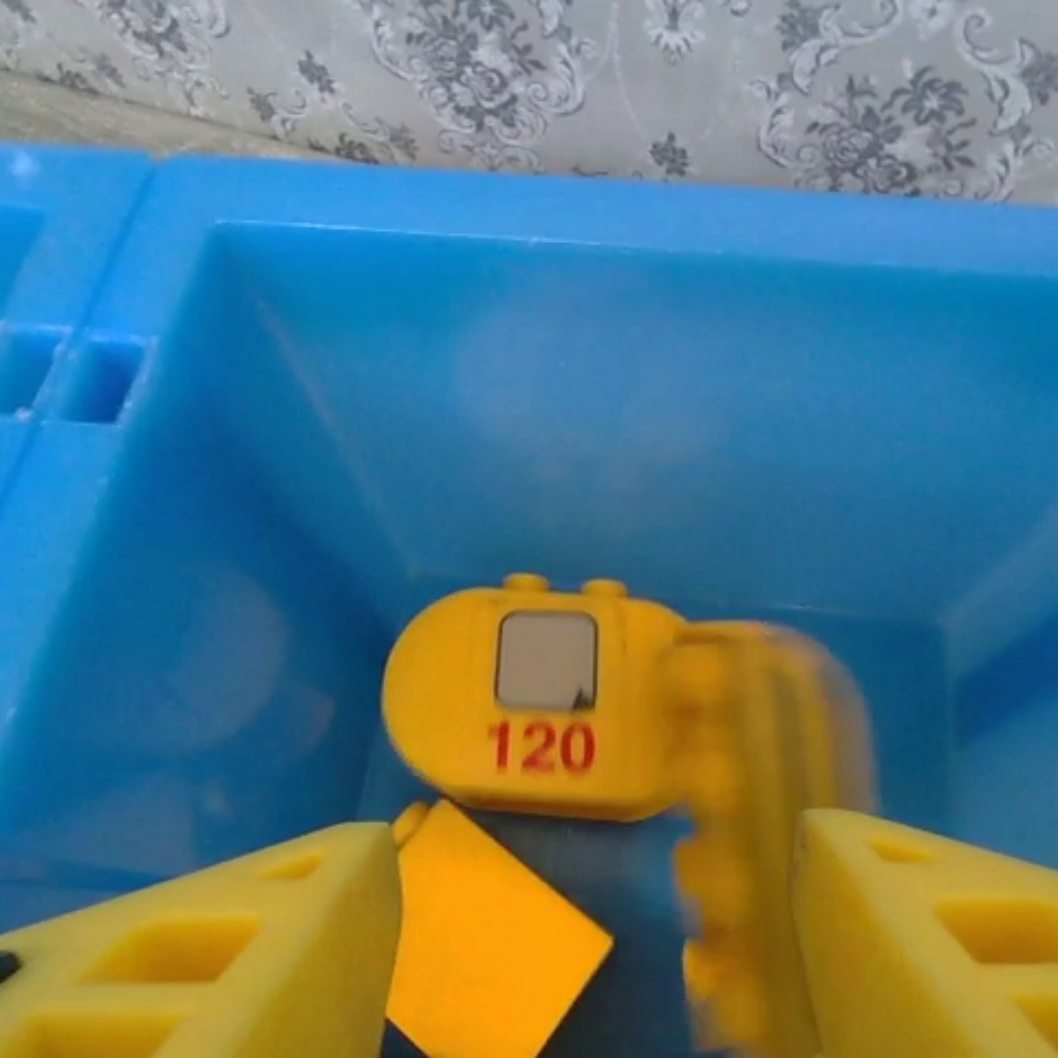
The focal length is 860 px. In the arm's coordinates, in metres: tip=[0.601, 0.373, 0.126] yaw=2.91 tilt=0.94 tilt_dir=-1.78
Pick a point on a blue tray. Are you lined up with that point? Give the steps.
Blue tray: at (966, 441)
Where the gripper would land if lowered vertically: (610, 921)
Error right in the picture: about 0.055 m
Error up in the picture: about 0.057 m
Picture right, in the arm's axes = (cos(yaw), sin(yaw)) = (cos(2.91), sin(2.91)) = (-0.973, 0.230)
Picture up, in the arm's axes = (-sin(yaw), cos(yaw)) = (-0.230, -0.973)
Move = error right * picture right + error up * picture up = 0.055 * (-0.973, 0.230) + 0.057 * (-0.230, -0.973) = (-0.067, -0.043) m
Target = tip + move = (0.601, 0.373) + (-0.067, -0.043) = (0.534, 0.330) m
Distance to move = sqrt((-0.067)^2 + (-0.043)^2) = 0.080 m
Lined up (within 0.02 m)? 0.080 >= 0.02, so no
